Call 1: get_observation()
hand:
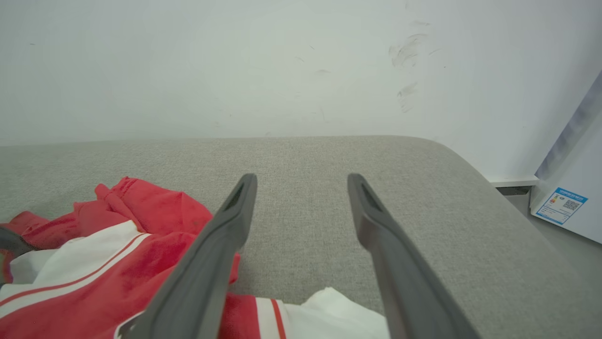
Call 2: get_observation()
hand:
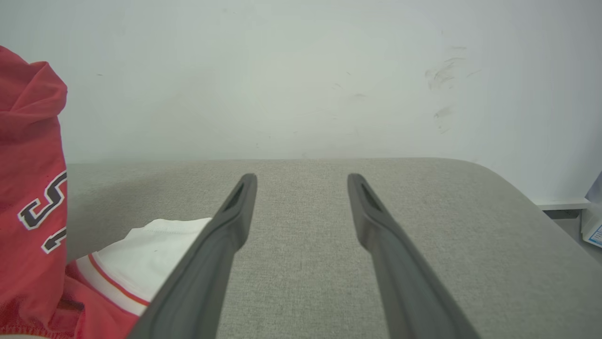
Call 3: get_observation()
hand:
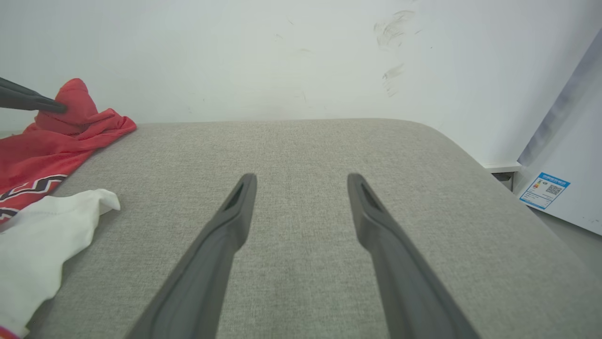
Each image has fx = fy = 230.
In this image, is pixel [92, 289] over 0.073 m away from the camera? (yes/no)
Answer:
yes
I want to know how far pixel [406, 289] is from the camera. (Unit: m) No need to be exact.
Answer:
0.06 m
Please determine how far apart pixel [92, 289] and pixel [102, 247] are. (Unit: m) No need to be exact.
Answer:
0.03 m
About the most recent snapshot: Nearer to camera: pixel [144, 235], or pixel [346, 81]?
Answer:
pixel [144, 235]
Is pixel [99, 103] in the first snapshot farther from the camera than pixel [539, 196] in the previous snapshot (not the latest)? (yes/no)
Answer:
no
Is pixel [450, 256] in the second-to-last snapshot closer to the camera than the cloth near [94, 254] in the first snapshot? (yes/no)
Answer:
no
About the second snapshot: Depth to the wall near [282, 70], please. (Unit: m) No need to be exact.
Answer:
0.54 m
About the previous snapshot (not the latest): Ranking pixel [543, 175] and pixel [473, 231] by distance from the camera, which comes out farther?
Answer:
pixel [543, 175]
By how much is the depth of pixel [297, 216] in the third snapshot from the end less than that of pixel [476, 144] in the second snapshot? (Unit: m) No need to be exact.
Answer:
0.35 m
